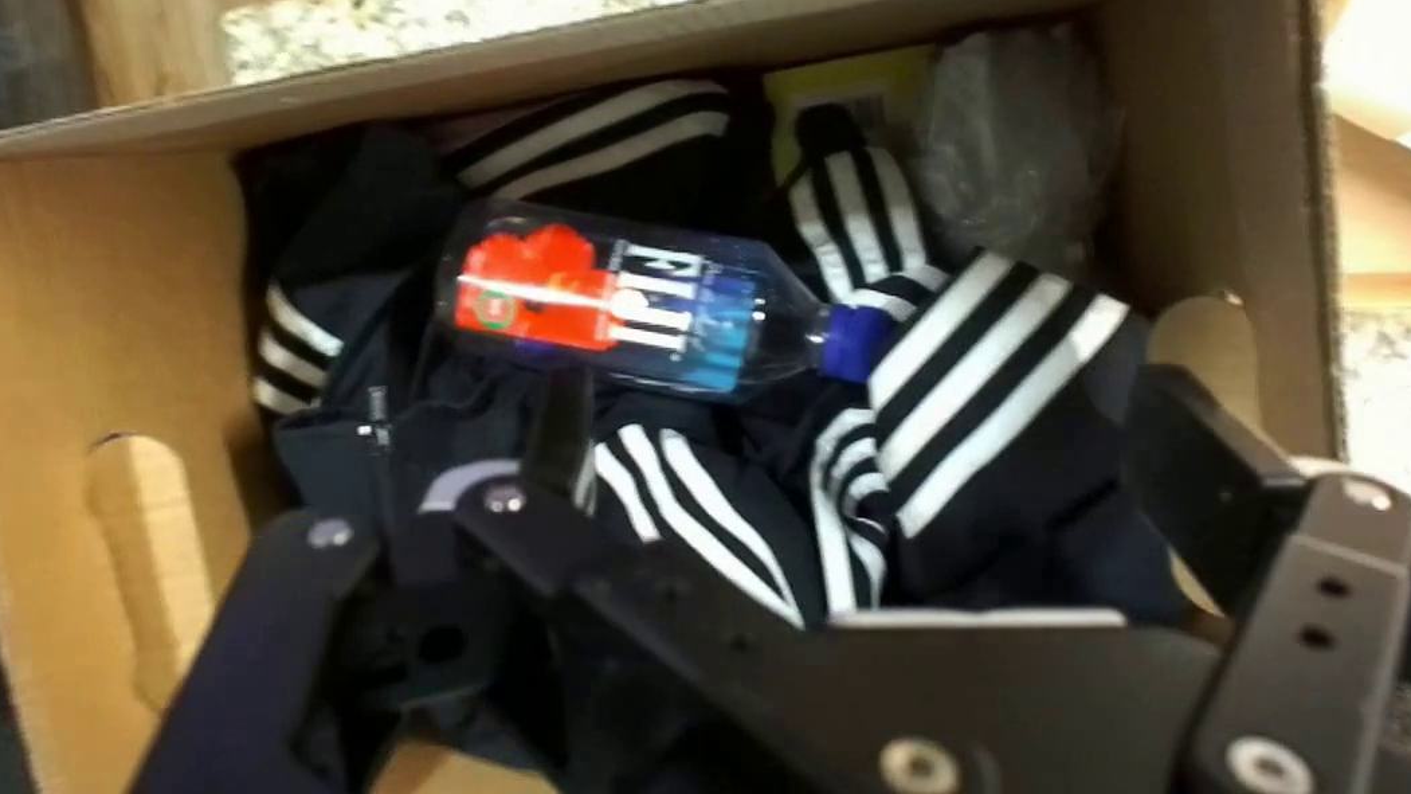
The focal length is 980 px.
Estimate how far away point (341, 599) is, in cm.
9.7
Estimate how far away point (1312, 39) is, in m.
0.231
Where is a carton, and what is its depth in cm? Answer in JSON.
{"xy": [65, 221], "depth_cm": 35.1}
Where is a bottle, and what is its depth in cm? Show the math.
Position in the image: (673, 308)
Opposite edges: (651, 387), (677, 229)
Span in the image = sqrt((677 - 651)**2 + (387 - 229)**2) = 160 px
Actual span ~ 6.4 cm
Distance from the camera = focal length * actual span / span in the image = 980 * 6.4 / 160 = 39.2 cm
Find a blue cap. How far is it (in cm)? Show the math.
Position in the image: (858, 325)
Opposite edges: (849, 380), (865, 308)
Span in the image = sqrt((865 - 849)**2 + (380 - 308)**2) = 74 px
Actual span ~ 2.9 cm
Distance from the camera = focal length * actual span / span in the image = 980 * 2.9 / 74 = 38.4 cm
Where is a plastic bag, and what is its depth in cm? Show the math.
Position in the image: (1019, 120)
Opposite edges: (919, 130), (1114, 156)
Span in the image = sqrt((1114 - 919)**2 + (156 - 130)**2) = 197 px
Actual span ~ 7.6 cm
Distance from the camera = focal length * actual span / span in the image = 980 * 7.6 / 197 = 37.8 cm
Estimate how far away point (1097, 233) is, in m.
0.409
